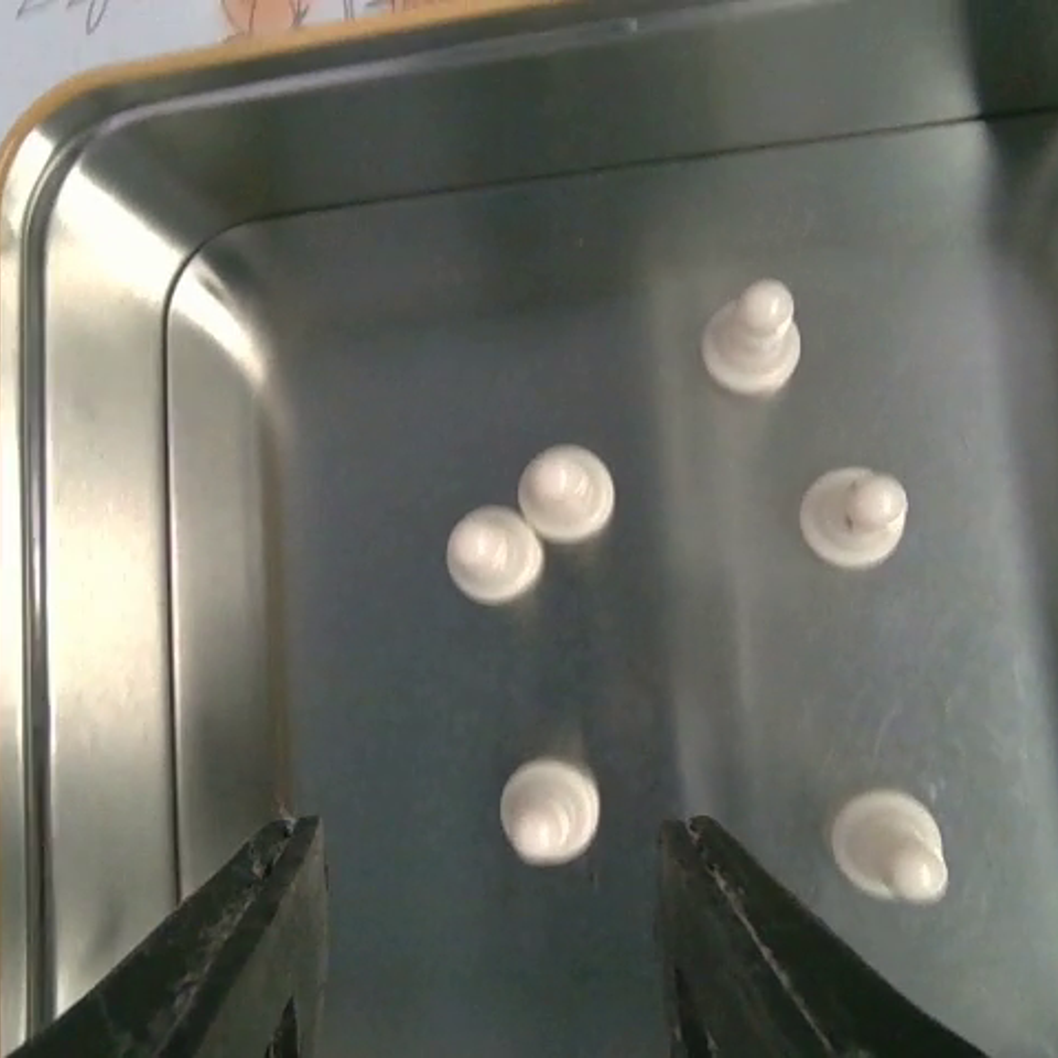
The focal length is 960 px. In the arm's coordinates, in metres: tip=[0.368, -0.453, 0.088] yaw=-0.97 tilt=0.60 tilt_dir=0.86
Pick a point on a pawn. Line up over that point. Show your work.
Pawn: pixel (754, 340)
Spot straight below the gripper: (556, 787)
Error right in the picture ≈ 0.035 m
Error up in the picture ≈ 0.071 m
Picture right, in the arm's axes = (cos(yaw), sin(yaw)) = (cos(-0.97), sin(-0.97)) = (0.565, -0.825)
Picture up, in the arm's axes = (-sin(yaw), cos(yaw)) = (0.825, 0.565)
Move = error right · picture right + error up · picture up = 0.035 · (0.565, -0.825) + 0.071 · (0.825, 0.565) = (0.078, 0.011) m
Target = tip + move = (0.368, -0.453) + (0.078, 0.011) = (0.446, -0.442) m
Length of the move = √(0.078² + 0.011²) = 0.079 m
Lined up before moving (within 0.02 m)? 0.079 ≥ 0.02, so no
